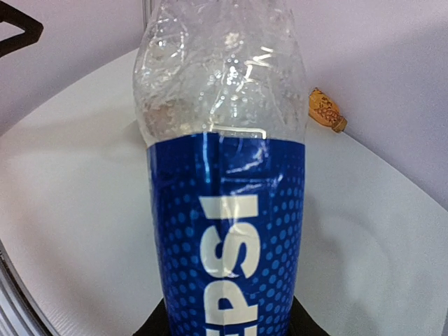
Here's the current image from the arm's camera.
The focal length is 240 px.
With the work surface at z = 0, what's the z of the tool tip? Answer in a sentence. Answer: The tips are 25.8 centimeters up.
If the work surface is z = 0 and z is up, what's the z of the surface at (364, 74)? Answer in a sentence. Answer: Its height is 15.8 centimeters.
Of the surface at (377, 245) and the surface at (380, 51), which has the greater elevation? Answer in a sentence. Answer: It's the surface at (380, 51).
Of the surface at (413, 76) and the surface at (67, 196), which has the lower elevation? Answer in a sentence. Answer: It's the surface at (67, 196).
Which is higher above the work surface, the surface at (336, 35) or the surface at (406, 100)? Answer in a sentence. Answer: The surface at (336, 35) is higher.
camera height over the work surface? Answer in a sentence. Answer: The camera is at 36.4 centimeters.
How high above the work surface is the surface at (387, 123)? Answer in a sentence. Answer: It's 8.4 centimeters up.
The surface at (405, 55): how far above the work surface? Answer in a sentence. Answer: It's 24.9 centimeters up.
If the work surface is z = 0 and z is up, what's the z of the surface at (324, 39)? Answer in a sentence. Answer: It's 18.6 centimeters up.
